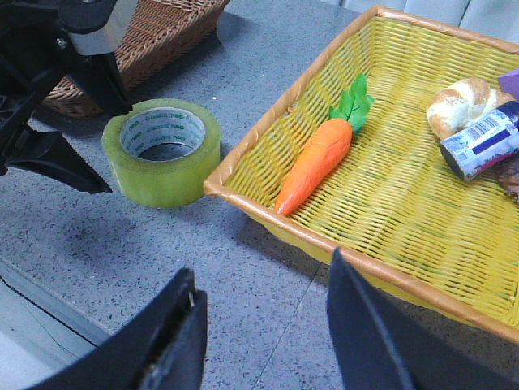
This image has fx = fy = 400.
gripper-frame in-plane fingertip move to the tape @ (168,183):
left by 85 mm / down by 54 mm
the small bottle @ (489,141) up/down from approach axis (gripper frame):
down by 24 mm
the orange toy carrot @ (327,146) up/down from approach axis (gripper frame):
down by 30 mm
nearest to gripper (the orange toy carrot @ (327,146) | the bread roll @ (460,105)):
the orange toy carrot
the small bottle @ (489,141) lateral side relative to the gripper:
right
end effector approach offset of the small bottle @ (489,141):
275 mm
